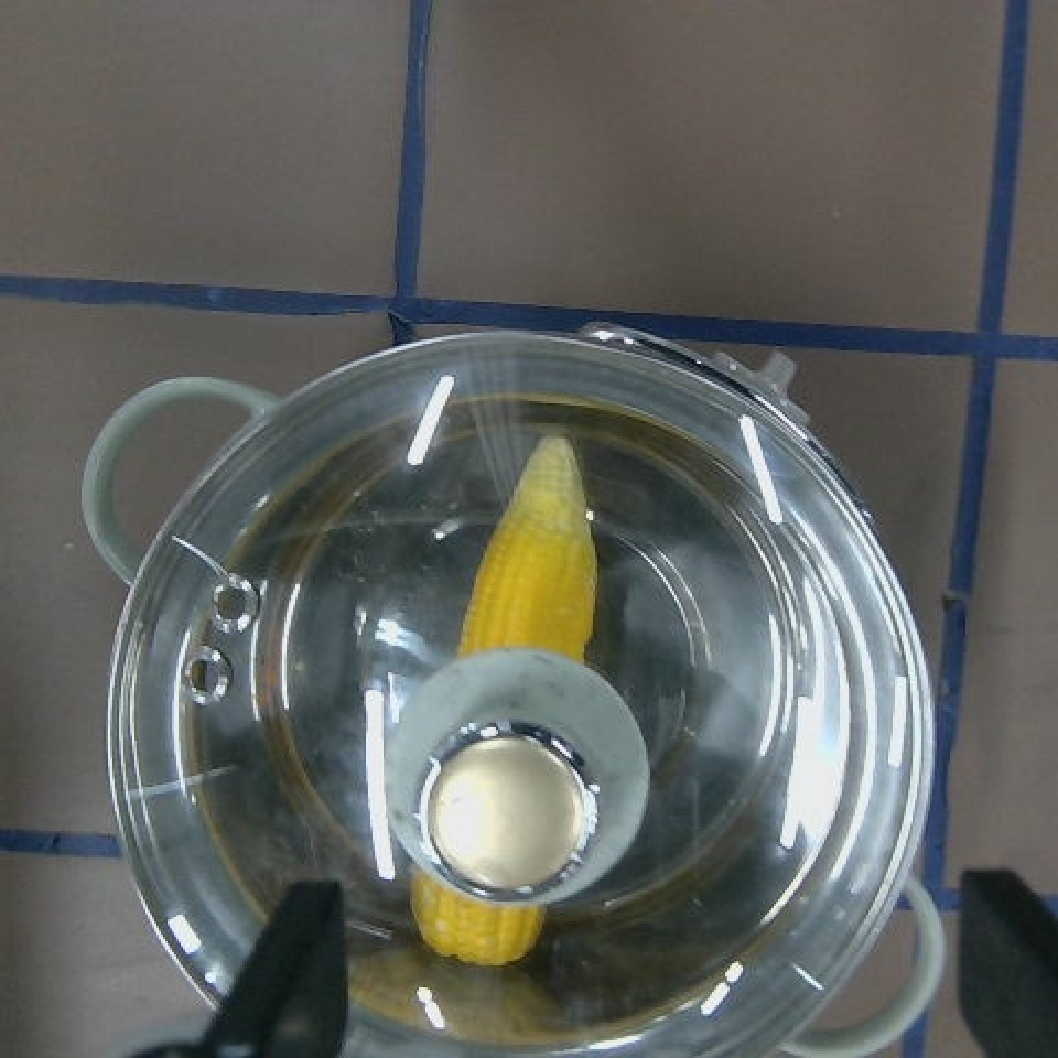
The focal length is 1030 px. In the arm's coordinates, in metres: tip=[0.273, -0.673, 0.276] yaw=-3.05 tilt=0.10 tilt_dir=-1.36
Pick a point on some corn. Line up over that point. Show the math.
Corn: at (536, 578)
Where the gripper would land: (621, 745)
Error right in the picture ≈ -0.025 m
Error up in the picture ≈ 0.039 m
Picture right, in the arm's axes = (cos(yaw), sin(yaw)) = (cos(-3.05), sin(-3.05)) = (-0.996, -0.091)
Picture up, in the arm's axes = (-sin(yaw), cos(yaw)) = (0.091, -0.996)
Move = error right × picture right + error up × picture up = -0.025 × (-0.996, -0.091) + 0.039 × (0.091, -0.996) = (0.028, -0.037) m
New position = tip + move = (0.273, -0.673) + (0.028, -0.037) = (0.301, -0.710) m
Distance to move = √(0.028² + (-0.037)²) = 0.046 m
Lined up to begin with (within 0.02 m)? 0.046 ≥ 0.02, so no
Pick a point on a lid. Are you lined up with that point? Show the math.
Lid: at (631, 541)
Where the gripper would land: (621, 745)
Error right in the picture ≈ 0.009 m
Error up in the picture ≈ 0.050 m
Picture right, in the arm's axes = (cos(yaw), sin(yaw)) = (cos(-3.05), sin(-3.05)) = (-0.996, -0.091)
Picture up, in the arm's axes = (-sin(yaw), cos(yaw)) = (0.091, -0.996)
Move = error right × picture right + error up × picture up = 0.009 × (-0.996, -0.091) + 0.050 × (0.091, -0.996) = (-0.004, -0.051) m
New position = tip + move = (0.273, -0.673) + (-0.004, -0.051) = (0.269, -0.724) m
Distance to move = √((-0.004)² + (-0.051)²) = 0.051 m
Lined up (within 0.02 m)? 0.051 ≥ 0.02, so no
